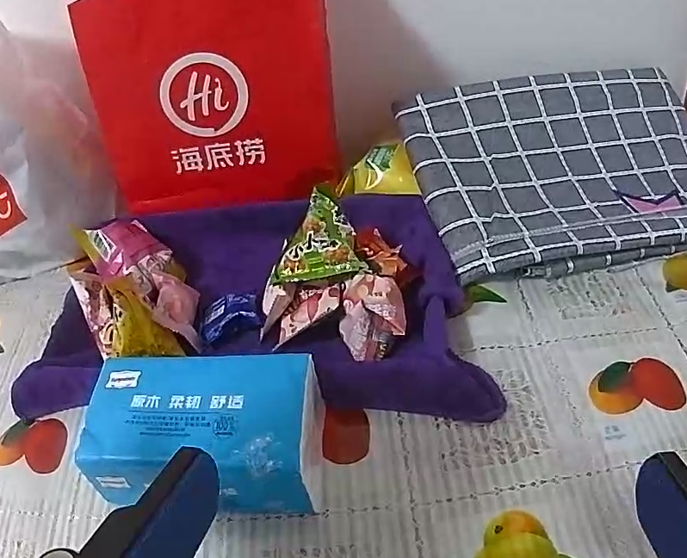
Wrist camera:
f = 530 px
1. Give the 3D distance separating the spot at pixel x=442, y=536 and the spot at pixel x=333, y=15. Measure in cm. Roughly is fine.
about 51 cm
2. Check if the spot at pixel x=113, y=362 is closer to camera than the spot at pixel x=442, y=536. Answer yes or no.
no
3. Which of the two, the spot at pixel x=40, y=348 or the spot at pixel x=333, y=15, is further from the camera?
the spot at pixel x=333, y=15
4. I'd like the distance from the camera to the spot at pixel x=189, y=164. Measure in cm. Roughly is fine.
about 51 cm
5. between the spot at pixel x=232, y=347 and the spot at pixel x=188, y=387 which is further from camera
the spot at pixel x=232, y=347
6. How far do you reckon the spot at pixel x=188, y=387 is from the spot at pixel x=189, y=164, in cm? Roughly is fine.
about 26 cm
